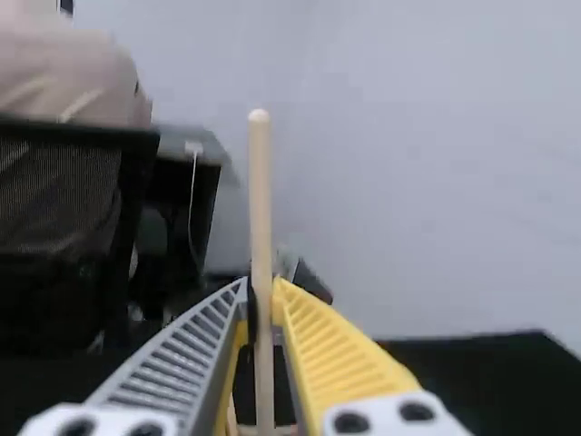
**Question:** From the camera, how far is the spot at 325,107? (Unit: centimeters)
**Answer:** 139.4

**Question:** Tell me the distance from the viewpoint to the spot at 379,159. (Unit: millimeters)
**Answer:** 1145

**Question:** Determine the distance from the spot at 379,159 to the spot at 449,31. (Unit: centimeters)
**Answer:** 35.4

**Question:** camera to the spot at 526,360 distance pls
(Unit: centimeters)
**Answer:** 62.1

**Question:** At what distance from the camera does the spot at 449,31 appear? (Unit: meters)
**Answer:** 0.922

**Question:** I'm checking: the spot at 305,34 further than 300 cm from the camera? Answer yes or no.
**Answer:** No

